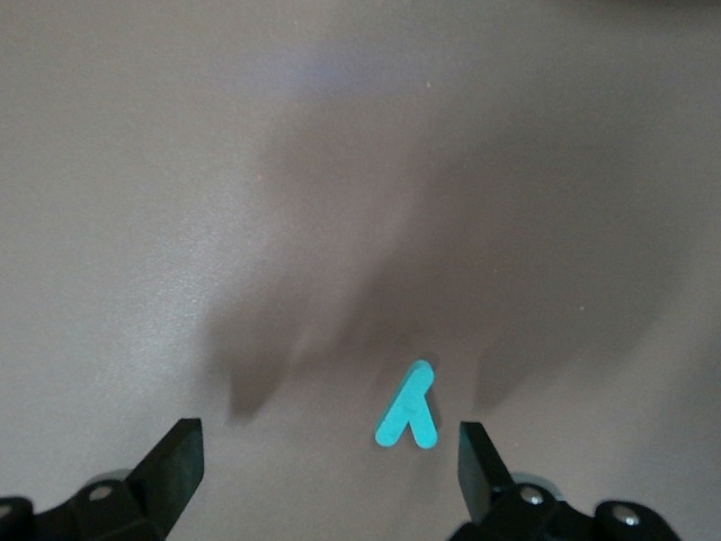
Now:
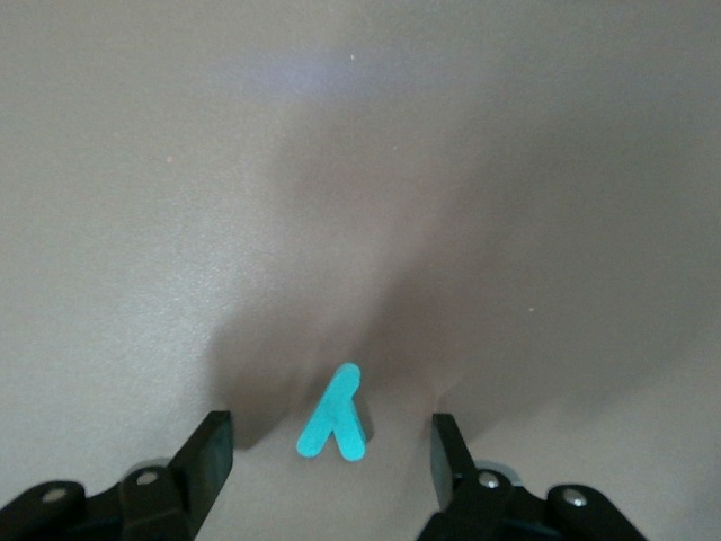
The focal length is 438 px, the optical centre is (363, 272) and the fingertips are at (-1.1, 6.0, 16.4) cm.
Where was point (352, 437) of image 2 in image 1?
[425, 428]
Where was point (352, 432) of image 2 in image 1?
[425, 423]
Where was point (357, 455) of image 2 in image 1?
[430, 444]
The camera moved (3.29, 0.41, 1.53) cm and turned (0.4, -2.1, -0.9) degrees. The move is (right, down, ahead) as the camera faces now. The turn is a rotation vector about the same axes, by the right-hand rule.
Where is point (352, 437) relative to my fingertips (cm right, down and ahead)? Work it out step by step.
Match in image 1: (425, 428)
Lens distortion: small
With the camera's turn undone = (425, 428) rotated by (-0.4, 2.1, 0.9) degrees = (439, 433)
Parallax in x = 439 - 352 = 87 px
Pixels from centre = 439 - 363 = 76 px
Depth = (focal length × move right - pixels from centre × move ahead) / parallax = (438 × 3.29 - 76 × 1.53) / 87 = (1441.02 - 116.28) / 87 = 1324.74 / 87 = 15.2 cm
Right of the camera = (x - centre x) × depth / focal length = (352 - 363) × 15.2 / 438 = -0.4 cm
Down from the camera = (y - centre y) × depth / focal length = (437 - 272) × 15.2 / 438 = 5.7 cm
From the fingertips = (right, down, depth) - fingertips = (-0.4, 5.7, 15.2) - (-1.1, 6.0, 16.4) = (0.7, -0.3, -1.2) cm
Between the fingers? yes
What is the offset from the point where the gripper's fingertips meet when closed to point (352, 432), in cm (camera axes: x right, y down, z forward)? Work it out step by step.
Match in image 1: (425, 423)
Lens distortion: small
With the camera's turn undone = (425, 423) rotated by (-0.4, 2.1, 0.9) degrees = (439, 428)
Parallax in x = 439 - 352 = 87 px
Pixels from centre = 439 - 363 = 76 px
Depth = (focal length × move right - pixels from centre × move ahead) / parallax = (438 × 3.29 - 76 × 1.53) / 87 = (1441.02 - 116.28) / 87 = 1324.74 / 87 = 15.2 cm
Right of the camera = (x - centre x) × depth / focal length = (352 - 363) × 15.2 / 438 = -0.4 cm
Down from the camera = (y - centre y) × depth / focal length = (432 - 272) × 15.2 / 438 = 5.6 cm
From the fingertips = (right, down, depth) - fingertips = (-0.4, 5.6, 15.2) - (-1.1, 6.0, 16.4) = (0.7, -0.4, -1.2) cm
Between the fingers? yes
